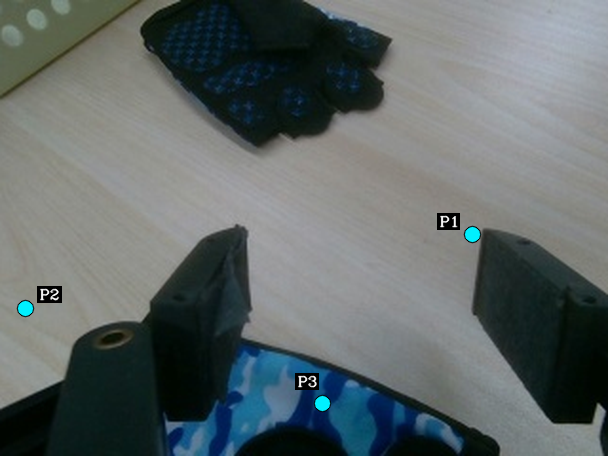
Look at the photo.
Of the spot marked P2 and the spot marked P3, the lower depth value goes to the spot marked P3.
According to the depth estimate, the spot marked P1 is 15.2 cm from the camera.
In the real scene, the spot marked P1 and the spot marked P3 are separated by 8.2 cm, point to point.
